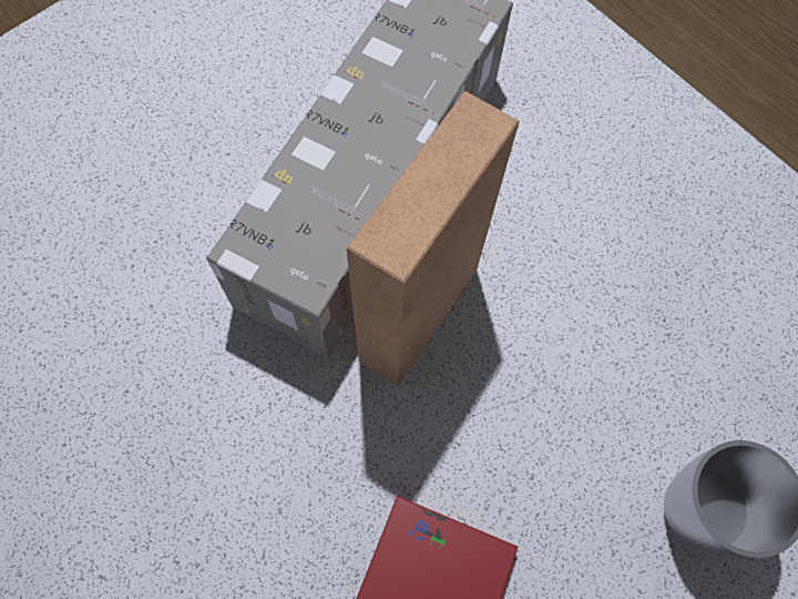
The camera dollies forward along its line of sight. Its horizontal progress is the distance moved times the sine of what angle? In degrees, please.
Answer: 21°
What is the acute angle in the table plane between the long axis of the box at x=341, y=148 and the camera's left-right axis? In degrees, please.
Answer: 62°
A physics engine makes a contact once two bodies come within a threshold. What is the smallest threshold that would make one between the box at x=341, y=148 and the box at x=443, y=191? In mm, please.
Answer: 15 mm
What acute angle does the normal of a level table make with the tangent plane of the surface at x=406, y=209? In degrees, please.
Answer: 90°
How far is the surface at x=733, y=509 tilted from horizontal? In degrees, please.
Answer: 0°
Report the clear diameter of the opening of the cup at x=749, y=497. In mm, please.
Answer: 45 mm
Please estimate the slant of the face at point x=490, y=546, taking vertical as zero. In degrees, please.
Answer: 90°
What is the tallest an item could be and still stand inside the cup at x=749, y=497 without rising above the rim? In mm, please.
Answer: 44 mm
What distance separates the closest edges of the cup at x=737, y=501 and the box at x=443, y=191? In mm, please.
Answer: 137 mm
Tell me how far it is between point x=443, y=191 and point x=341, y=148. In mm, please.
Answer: 111 mm
